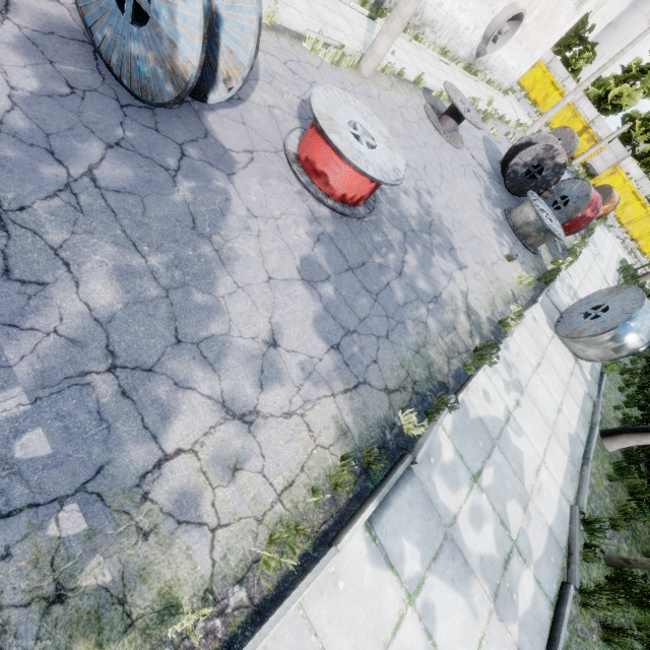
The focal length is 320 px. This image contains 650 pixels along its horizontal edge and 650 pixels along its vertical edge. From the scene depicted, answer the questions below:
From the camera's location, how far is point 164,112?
4.38m

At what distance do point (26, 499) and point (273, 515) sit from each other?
1.84 metres

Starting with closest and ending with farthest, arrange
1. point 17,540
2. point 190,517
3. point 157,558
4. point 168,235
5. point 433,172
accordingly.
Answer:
point 17,540 < point 157,558 < point 190,517 < point 168,235 < point 433,172

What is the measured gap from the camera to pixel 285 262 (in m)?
4.48

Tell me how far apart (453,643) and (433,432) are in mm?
2190

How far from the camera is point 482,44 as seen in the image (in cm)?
1875

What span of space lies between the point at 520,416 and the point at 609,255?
73.6ft

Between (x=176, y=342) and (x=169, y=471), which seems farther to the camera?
(x=176, y=342)

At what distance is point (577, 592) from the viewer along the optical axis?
16.5ft

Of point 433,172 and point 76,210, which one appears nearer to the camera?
point 76,210

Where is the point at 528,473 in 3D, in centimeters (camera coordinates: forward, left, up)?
(563, -353, -258)

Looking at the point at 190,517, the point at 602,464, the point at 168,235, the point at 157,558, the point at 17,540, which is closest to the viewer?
the point at 17,540

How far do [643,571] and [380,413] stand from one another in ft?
23.1

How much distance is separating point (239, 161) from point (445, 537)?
581cm

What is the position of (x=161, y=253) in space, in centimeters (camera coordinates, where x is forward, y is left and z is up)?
(350, 175, 77)

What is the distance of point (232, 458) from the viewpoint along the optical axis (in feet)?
9.93

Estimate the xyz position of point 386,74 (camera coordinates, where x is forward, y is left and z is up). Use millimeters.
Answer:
(10445, -1975, 8046)

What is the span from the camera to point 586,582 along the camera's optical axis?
5.26m

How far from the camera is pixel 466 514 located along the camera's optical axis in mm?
4402

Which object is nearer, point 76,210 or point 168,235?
point 76,210

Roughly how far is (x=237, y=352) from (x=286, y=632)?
97.3 inches

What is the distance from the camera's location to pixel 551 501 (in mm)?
5684

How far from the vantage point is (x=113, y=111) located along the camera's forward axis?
12.9 ft
